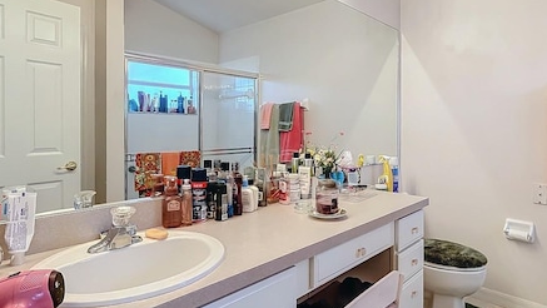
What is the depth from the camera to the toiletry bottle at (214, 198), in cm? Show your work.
Edges: (216, 181), (213, 218)
Physical span across the view ≈ 14.8 cm
Span in pixels = √((216 - 213)² + (218 - 181)²) = 37 px
Focal length ≈ 350 px
Depth = focal length × physical span / span in pixels = 350 × 14.8 / 37 = 140.0 cm
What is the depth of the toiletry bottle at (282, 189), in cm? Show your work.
Edges: (281, 172), (282, 203)
Physical span across the view ≈ 15.4 cm
Span in pixels = √((282 - 281)² + (203 - 172)²) = 31 px
Depth = focal length × physical span / span in pixels = 350 × 15.4 / 31 = 173.9 cm
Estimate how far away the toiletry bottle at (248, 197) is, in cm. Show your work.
Edges: (246, 177), (248, 212)
Physical span across the view ≈ 15.3 cm
Span in pixels = √((248 - 246)² + (212 - 177)²) = 35 px
Depth = focal length × physical span / span in pixels = 350 × 15.3 / 35 = 153.0 cm
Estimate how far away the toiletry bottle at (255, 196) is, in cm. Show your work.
Edges: (251, 184), (256, 210)
Physical span across the view ≈ 11.8 cm
Span in pixels = √((256 - 251)² + (210 - 184)²) = 26 px
Depth = focal length × physical span / span in pixels = 350 × 11.8 / 26 = 158.8 cm
